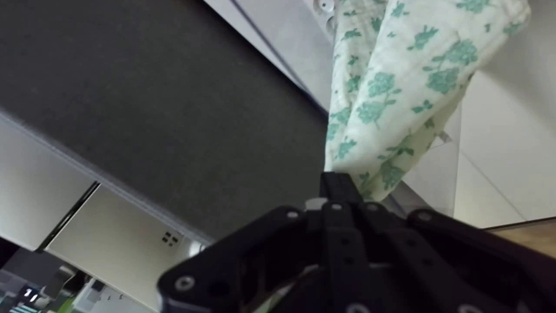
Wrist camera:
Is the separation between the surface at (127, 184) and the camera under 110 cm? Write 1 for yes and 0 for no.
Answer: 1
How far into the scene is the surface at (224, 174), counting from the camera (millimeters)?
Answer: about 563 mm
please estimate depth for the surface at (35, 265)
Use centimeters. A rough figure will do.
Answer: about 268 cm
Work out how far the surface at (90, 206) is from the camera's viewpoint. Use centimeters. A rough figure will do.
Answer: about 67 cm
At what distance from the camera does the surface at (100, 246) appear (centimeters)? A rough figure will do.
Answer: about 68 cm
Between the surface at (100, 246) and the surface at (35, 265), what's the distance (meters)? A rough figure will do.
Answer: about 2.71 m
